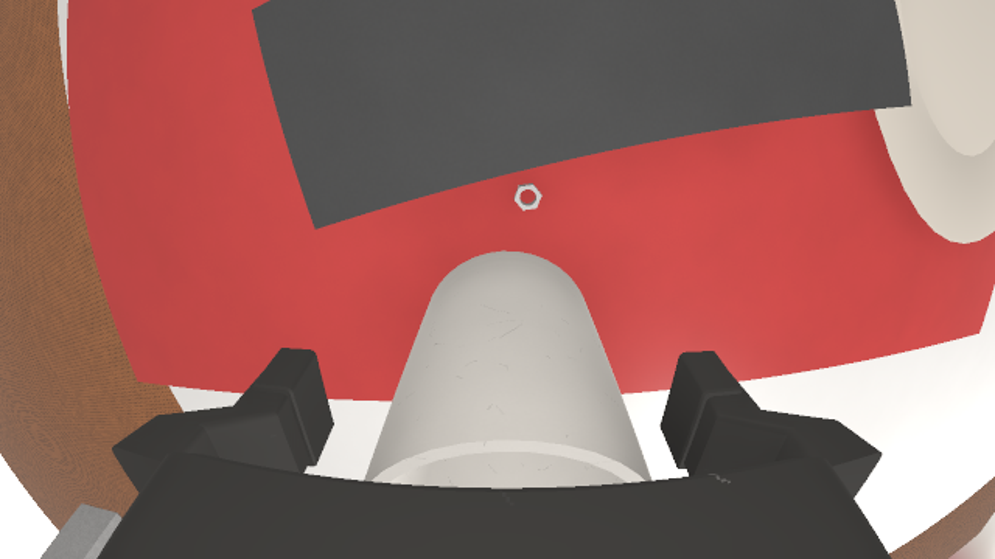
To get the tool pointing straight at the nut @ x=532, y=204, which way do I go and by how much? Spell it out.
Right: fourteen millimetres, up: twenty-four millimetres.
The block @ x=548, y=83 - right of the hand or not?
Yes.
In the left-right direction, how far is the mug @ x=507, y=387 from the fingers? Spell it out.
Right: two millimetres.
Looking at the wrist camera feed, what's the up/down separation between the block @ x=548, y=83 and the gripper's pointing line? Spell it out.
Up: sixty-nine millimetres.
Given the gripper's current pointing direction, how far ahead of the fingertips is the block @ x=548, y=83? Spell it out.
Fifteen millimetres.
